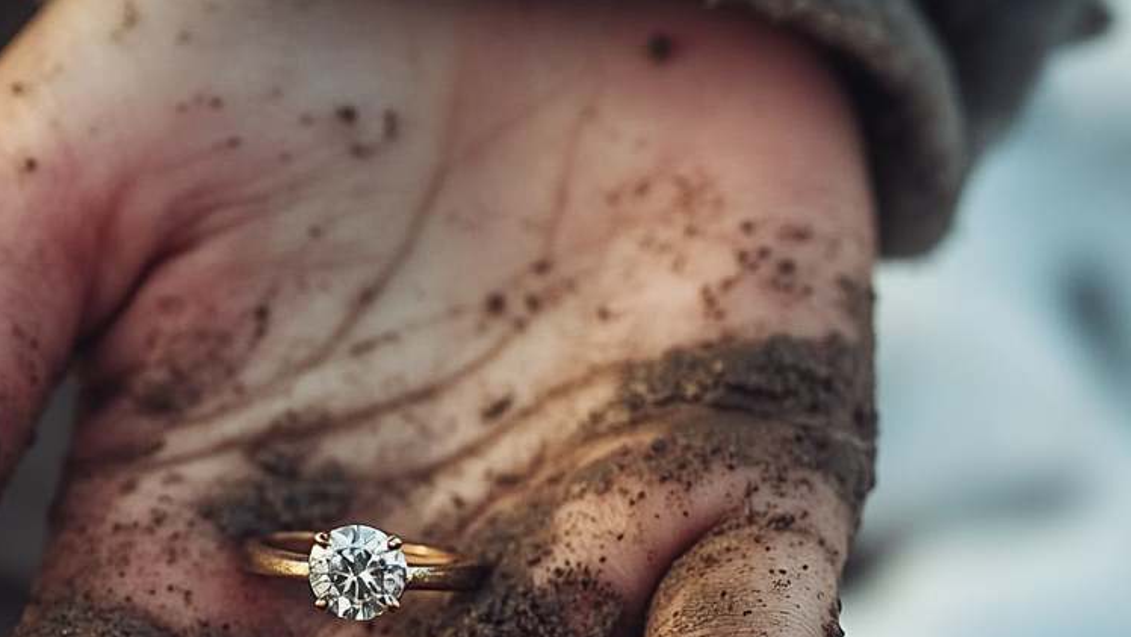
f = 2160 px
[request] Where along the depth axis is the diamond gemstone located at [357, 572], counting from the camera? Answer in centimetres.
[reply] around 22.1 centimetres
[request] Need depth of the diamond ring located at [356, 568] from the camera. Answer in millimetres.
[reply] around 221 millimetres
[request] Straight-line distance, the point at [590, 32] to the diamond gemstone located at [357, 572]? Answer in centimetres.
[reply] around 8.3 centimetres
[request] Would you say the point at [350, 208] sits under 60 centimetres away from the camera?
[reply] yep
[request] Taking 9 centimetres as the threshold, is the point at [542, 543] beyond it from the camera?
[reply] yep
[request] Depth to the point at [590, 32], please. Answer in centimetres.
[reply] around 26.3 centimetres
